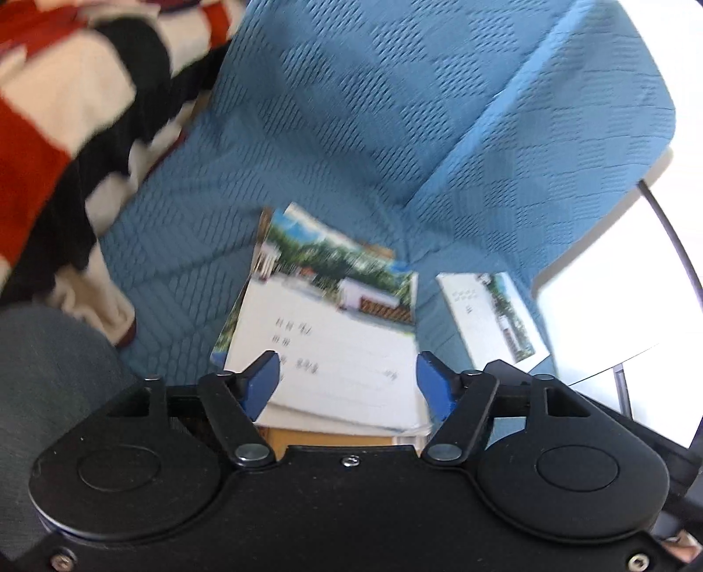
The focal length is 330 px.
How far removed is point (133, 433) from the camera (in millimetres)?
57

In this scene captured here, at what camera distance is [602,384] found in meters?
0.499

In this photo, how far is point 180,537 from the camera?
0.034 m

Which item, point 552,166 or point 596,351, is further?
point 596,351

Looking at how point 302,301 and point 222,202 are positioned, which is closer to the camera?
point 302,301

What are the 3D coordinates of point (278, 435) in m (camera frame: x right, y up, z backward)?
(-0.055, -0.121, -0.229)

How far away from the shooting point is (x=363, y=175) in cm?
49.8

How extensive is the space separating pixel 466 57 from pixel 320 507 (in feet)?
1.558

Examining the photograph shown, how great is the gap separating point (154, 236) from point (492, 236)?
1.760 ft

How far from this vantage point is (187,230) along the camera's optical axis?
316mm

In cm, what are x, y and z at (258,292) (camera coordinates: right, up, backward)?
(-7.9, -1.2, -27.5)

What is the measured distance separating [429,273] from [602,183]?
1.245ft

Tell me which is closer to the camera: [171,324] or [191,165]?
[171,324]

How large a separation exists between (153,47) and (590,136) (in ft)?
1.997

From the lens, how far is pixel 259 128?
0.434m

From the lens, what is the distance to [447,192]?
473mm

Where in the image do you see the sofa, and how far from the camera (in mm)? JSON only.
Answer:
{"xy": [351, 132], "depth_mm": 449}

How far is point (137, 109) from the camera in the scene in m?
0.243
